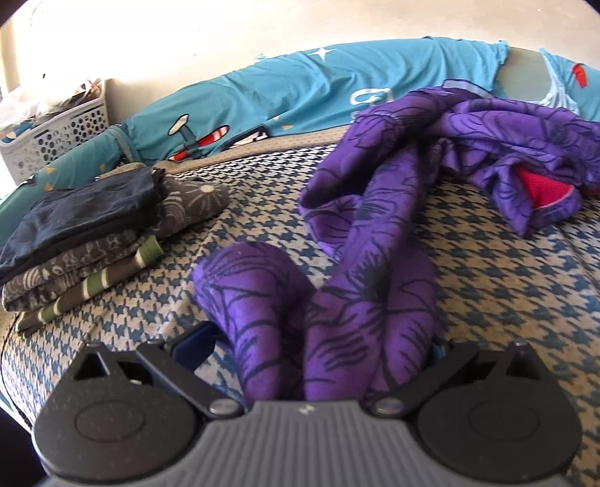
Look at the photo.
<question>How far back from the lens is the surface at column 360, row 249 in inches? Number only.</question>
<answer>5</answer>
<question>Depth check: is the surface at column 438, row 177 in front of the surface at column 170, row 332 from the camera's point of view? True or false?</question>
<answer>false</answer>
<question>Which has the lower depth value, the surface at column 114, row 164 or the surface at column 256, row 26?</question>
<answer>surface at column 256, row 26</answer>
<question>How do the surface at column 467, row 320 and the surface at column 250, row 96 compare, which is closer to the camera?</question>
<answer>surface at column 467, row 320</answer>
